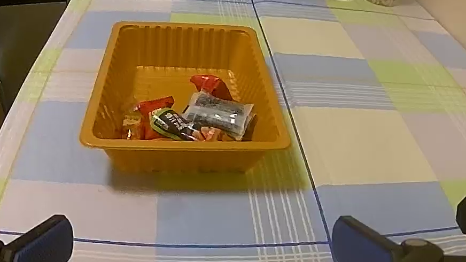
Width-wise, the orange plastic tray near 149,59 comes in at 213 mm.
The depth of the orange plastic tray near 149,59 is 601 mm.
